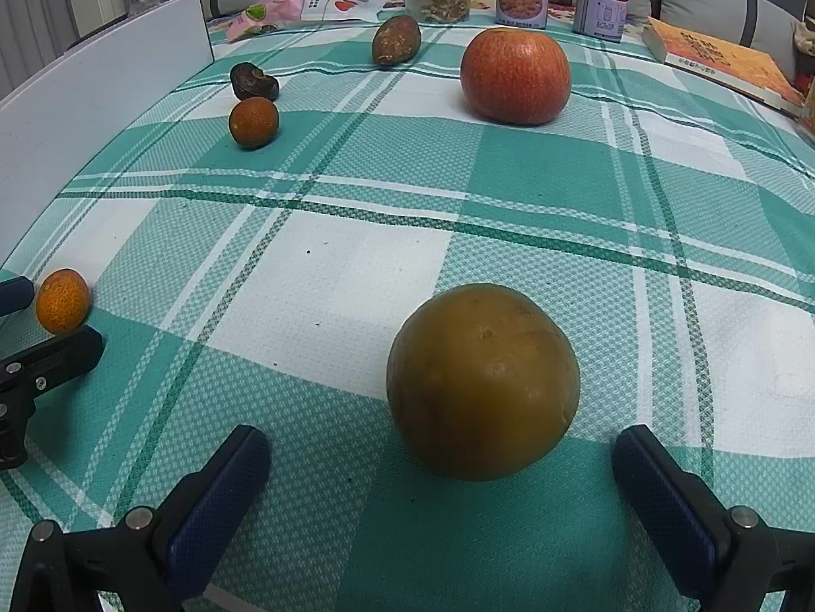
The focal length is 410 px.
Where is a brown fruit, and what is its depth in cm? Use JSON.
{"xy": [483, 375], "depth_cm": 7.9}
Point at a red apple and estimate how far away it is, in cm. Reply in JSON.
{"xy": [516, 76], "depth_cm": 19.3}
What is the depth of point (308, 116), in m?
0.236
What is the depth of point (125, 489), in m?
0.095
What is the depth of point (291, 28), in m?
0.422
